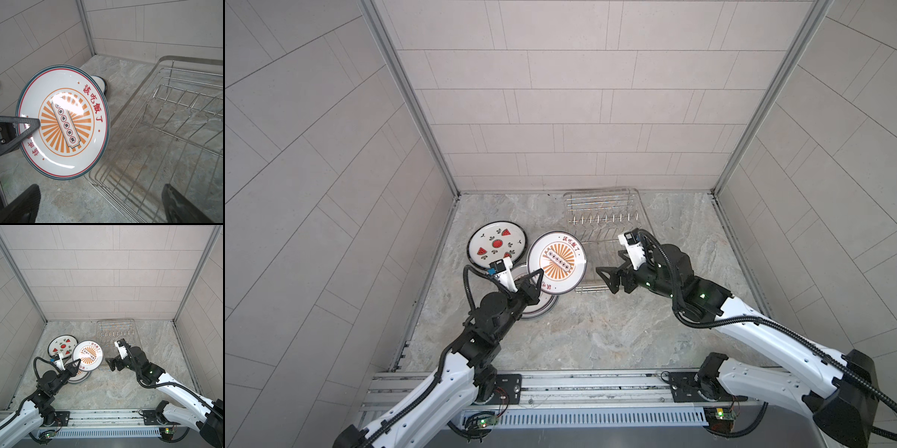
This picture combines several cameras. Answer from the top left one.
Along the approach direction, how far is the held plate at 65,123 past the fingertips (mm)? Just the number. 131
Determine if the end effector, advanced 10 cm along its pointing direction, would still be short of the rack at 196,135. yep
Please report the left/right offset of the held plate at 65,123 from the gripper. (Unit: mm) 55 left
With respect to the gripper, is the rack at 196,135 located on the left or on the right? right
